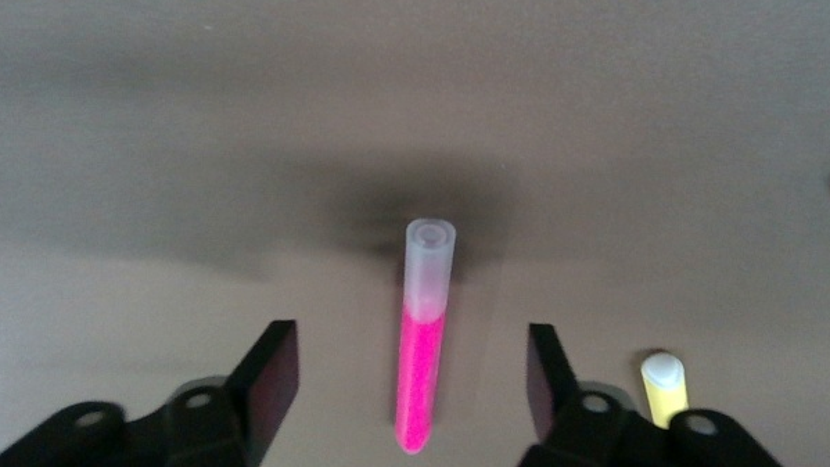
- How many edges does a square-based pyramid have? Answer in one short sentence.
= A square-based pyramid has eight edges.
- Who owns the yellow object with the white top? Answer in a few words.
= Can't tell from the photo.
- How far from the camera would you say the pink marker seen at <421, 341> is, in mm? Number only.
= 194
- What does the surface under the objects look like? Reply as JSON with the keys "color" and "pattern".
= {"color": "grey", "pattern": "plain"}
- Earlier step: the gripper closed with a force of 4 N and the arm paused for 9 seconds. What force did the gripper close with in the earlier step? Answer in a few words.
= A force of 4 N.
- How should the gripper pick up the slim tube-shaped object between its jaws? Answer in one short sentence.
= Close the jaws gently around its middle so that it doesn't roll or slip.
